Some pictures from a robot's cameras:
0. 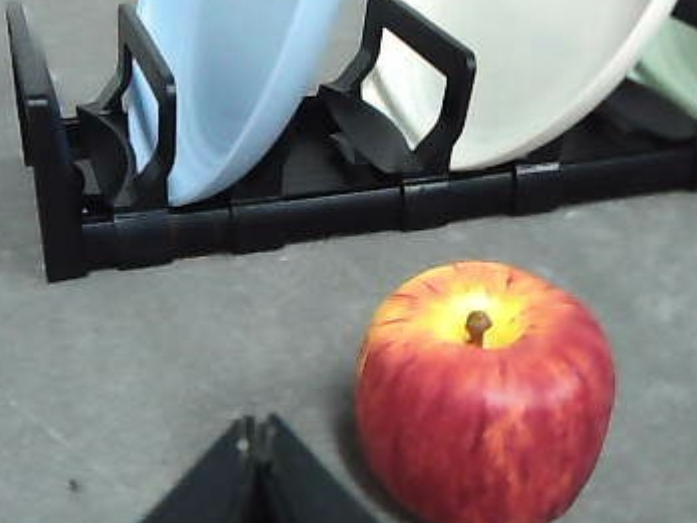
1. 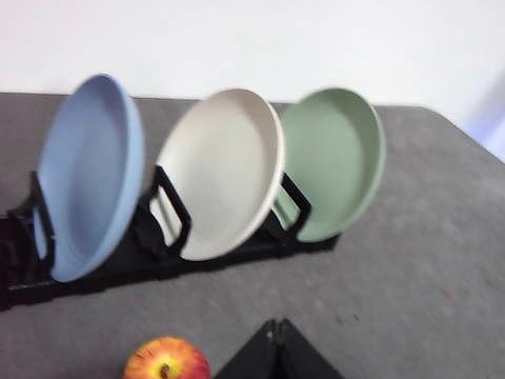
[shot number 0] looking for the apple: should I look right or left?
right
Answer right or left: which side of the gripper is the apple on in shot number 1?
left
